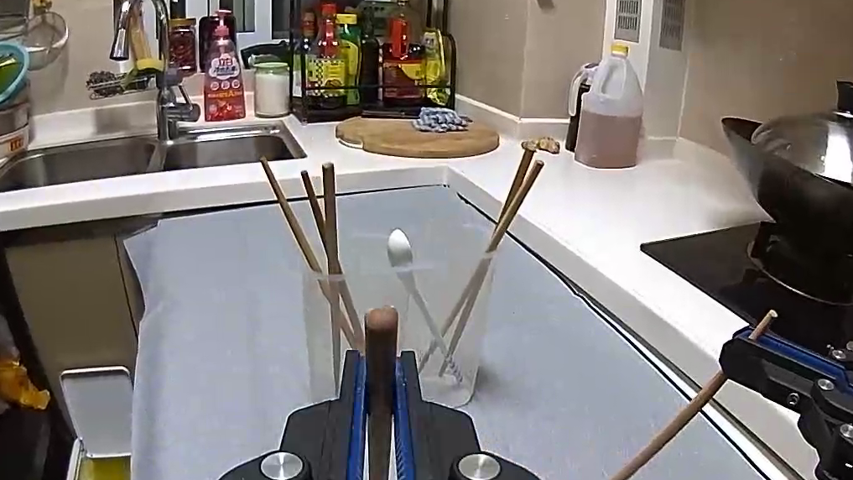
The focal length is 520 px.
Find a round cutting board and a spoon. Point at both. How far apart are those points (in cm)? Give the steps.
Round cutting board: pixel (419, 135), depth ≈ 103.7 cm
Spoon: pixel (400, 248), depth ≈ 35.2 cm
Gap across the image ≈ 22.3 cm
Depth gap = 103.7 - 35.2 = 68.5 cm
Total distance = sqrt(gap across the image^2 + depth gap^2) = sqrt(22.3^2 + 68.5^2) = 72.0 cm
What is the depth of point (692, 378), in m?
0.43
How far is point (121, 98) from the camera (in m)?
1.20
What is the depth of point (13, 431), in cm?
70.3
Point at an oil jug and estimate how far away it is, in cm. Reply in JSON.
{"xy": [610, 118], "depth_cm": 91.7}
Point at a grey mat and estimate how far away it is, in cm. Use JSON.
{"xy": [231, 346], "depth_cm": 50.2}
